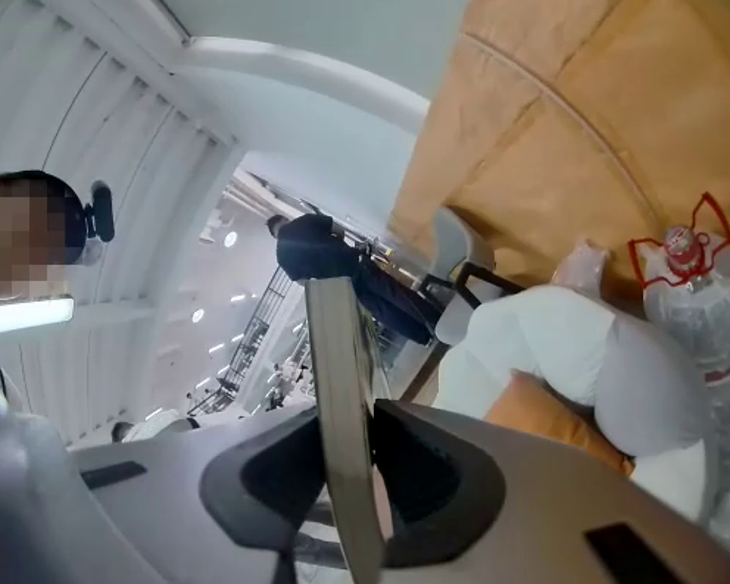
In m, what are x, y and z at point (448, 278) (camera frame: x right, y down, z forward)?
(0.492, -0.079, 1.272)

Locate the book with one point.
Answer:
[340,412]

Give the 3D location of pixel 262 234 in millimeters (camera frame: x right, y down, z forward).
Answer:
(-2730, -1553, 5508)

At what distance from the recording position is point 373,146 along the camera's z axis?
0.935 m

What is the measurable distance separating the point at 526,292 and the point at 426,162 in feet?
1.987

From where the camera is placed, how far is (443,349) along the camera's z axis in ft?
5.486

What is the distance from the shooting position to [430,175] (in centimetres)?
85.2

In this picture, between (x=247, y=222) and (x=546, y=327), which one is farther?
(x=247, y=222)

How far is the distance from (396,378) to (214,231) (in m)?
6.250

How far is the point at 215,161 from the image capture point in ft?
5.847

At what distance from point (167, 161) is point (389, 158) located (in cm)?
198.6

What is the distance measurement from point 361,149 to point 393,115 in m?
0.326

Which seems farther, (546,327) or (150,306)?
(150,306)

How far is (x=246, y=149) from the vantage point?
191.4cm

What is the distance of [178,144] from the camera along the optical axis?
1402 mm

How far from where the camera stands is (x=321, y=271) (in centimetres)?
162.6

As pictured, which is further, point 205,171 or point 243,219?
point 243,219

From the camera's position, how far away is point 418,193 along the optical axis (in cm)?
105.0
